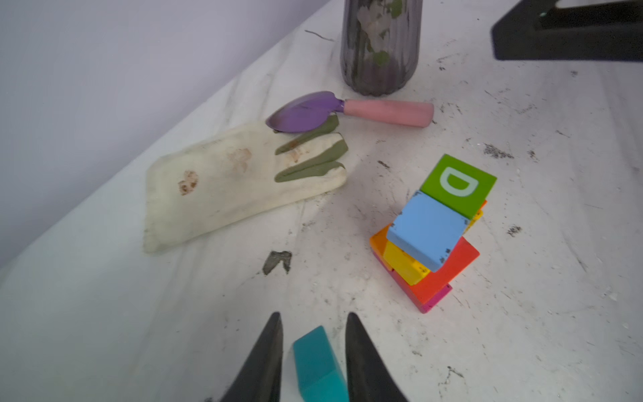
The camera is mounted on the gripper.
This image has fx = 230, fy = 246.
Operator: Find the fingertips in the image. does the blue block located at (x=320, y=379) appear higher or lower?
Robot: lower
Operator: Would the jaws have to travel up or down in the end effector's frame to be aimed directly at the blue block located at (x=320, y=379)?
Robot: down
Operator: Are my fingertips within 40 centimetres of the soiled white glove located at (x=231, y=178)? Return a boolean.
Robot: true
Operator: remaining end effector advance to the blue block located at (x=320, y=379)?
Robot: 2.6 centimetres
